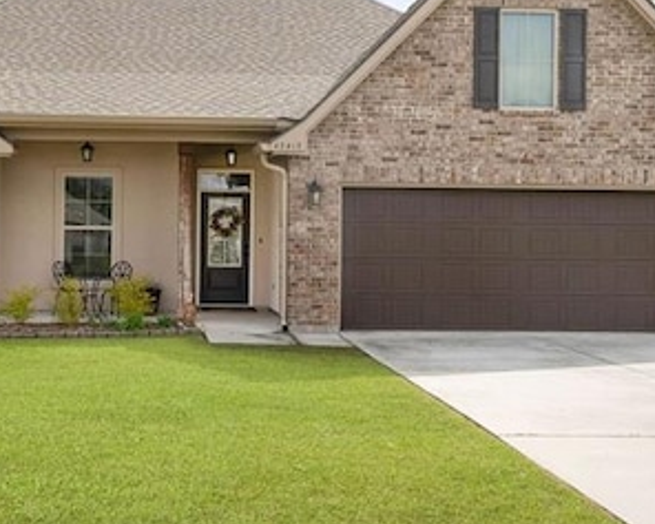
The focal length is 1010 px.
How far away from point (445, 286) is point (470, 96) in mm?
2669

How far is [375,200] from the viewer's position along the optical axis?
46.4 ft

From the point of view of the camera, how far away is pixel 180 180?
48.5 feet

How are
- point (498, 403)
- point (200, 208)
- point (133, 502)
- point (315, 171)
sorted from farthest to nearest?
point (200, 208) → point (315, 171) → point (498, 403) → point (133, 502)

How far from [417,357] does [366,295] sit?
263 centimetres

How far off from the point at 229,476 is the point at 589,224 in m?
9.87

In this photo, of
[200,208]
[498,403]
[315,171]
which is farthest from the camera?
[200,208]

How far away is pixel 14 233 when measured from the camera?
15.1 m

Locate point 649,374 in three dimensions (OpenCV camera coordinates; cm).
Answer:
(332, 117, 1084)

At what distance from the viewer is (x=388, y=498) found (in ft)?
18.6

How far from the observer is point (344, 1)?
19.4 metres

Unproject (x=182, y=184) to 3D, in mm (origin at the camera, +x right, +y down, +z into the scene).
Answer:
(-2152, -1148, 14776)

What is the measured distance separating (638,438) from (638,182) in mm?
7601

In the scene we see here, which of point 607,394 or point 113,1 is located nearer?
point 607,394

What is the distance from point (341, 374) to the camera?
10.2 m

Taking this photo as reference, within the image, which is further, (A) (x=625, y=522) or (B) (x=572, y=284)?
(B) (x=572, y=284)

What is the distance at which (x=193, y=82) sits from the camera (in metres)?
15.7

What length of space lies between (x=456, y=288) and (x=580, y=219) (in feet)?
6.67

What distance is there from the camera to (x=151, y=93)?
15023 millimetres

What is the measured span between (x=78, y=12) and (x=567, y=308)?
32.5 feet

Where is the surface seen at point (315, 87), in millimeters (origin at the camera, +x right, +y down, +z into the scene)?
(-211, -2825, 16276)

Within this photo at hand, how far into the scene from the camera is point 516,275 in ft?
47.7

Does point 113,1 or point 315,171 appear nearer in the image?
point 315,171
